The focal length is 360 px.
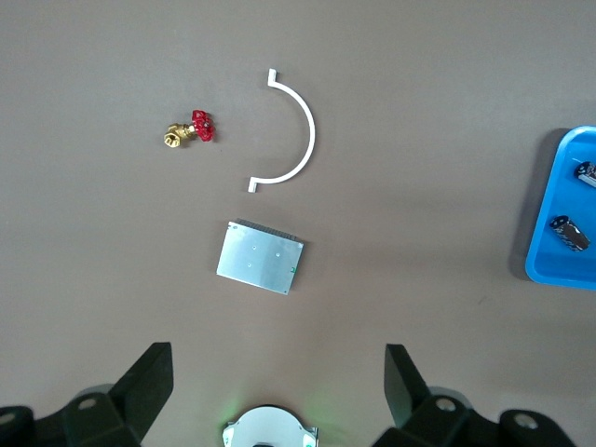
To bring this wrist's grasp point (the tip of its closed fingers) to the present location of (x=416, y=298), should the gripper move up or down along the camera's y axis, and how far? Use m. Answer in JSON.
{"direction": "down", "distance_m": 0.068}

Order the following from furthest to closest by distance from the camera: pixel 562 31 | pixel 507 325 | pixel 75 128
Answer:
pixel 507 325 → pixel 75 128 → pixel 562 31

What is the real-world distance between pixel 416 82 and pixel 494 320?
0.452m

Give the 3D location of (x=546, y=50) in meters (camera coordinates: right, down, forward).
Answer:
(0.381, -0.275, 0.556)

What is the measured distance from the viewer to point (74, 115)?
1.990ft

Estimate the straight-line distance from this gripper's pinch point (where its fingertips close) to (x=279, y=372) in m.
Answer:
0.590

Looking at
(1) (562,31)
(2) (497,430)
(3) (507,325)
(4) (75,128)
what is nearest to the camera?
(2) (497,430)

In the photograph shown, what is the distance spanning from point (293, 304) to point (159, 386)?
544mm

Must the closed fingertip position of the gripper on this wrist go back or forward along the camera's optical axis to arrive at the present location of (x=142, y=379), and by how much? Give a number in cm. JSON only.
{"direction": "back", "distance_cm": 4.2}

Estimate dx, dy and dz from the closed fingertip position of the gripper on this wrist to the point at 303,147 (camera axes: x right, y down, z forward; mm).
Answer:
(14, -196, 441)

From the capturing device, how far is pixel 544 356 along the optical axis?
681 mm

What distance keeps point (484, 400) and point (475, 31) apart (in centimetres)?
67.3

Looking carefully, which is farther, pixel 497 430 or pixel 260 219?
pixel 260 219

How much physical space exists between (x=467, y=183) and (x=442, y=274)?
0.543 feet

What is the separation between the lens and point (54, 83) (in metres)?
0.595

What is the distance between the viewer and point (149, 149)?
61.6 cm

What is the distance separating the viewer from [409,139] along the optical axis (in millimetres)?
596

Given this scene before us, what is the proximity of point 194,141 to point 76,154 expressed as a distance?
21.0 centimetres

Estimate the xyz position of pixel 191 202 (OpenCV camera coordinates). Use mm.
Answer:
(-193, -44, 635)

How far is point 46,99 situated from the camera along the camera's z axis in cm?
60.2

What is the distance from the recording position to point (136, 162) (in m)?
0.622

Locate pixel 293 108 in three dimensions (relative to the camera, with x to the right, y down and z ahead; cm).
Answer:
(-1.2, -19.5, 59.0)

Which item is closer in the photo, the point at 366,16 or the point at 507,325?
the point at 366,16

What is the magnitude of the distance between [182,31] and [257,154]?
22.5 cm

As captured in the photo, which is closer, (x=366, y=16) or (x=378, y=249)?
(x=366, y=16)

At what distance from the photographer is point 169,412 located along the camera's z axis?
742mm

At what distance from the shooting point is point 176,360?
71.2 cm
